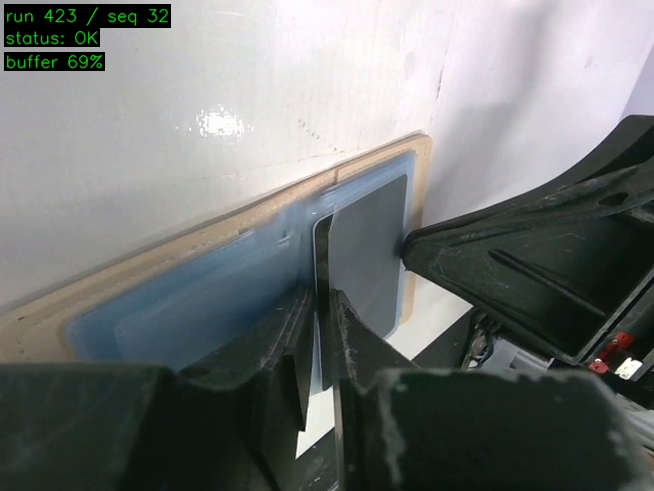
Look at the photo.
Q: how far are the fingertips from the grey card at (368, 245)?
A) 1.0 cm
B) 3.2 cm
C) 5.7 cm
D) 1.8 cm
B
